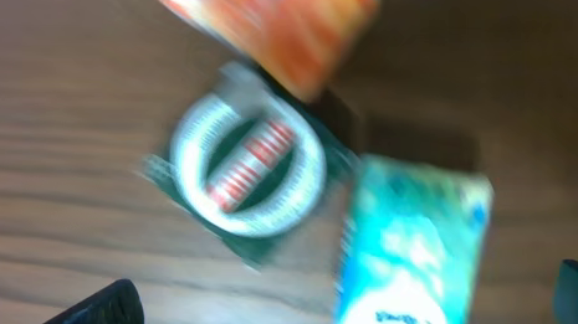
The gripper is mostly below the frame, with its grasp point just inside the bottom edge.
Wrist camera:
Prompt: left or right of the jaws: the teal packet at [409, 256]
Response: right

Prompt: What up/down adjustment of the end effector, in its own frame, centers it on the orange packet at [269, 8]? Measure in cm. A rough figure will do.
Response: 6 up

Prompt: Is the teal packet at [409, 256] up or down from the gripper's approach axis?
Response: down

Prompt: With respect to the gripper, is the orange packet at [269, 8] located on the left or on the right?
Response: left

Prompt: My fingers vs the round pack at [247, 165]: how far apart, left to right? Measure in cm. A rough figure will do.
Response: 4 left

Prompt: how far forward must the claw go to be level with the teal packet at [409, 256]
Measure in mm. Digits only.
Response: 58

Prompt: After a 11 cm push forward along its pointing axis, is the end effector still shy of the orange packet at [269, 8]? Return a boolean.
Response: false

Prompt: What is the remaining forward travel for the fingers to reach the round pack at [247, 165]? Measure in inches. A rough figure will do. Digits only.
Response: 3

